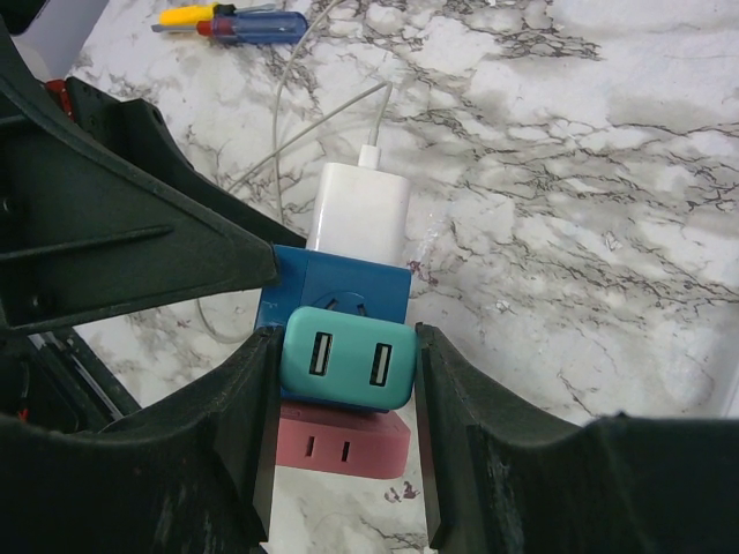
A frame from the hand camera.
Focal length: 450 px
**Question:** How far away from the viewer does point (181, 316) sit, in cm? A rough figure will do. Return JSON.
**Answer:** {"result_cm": 37}

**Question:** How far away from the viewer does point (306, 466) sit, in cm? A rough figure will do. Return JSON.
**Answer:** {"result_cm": 16}

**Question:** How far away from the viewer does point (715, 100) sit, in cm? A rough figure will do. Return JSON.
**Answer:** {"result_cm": 24}

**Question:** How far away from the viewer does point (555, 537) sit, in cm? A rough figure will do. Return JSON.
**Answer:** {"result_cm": 4}

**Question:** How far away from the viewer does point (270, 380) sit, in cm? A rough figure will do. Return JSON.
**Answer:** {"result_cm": 12}

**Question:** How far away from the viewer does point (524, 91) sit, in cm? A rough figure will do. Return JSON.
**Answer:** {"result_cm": 29}

